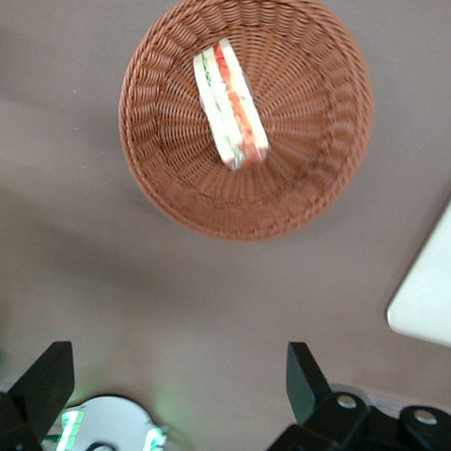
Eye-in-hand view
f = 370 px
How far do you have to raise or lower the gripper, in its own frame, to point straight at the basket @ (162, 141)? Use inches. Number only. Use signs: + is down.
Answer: -4.5
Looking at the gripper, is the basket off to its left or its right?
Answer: left
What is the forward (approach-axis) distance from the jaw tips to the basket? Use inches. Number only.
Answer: 13.6
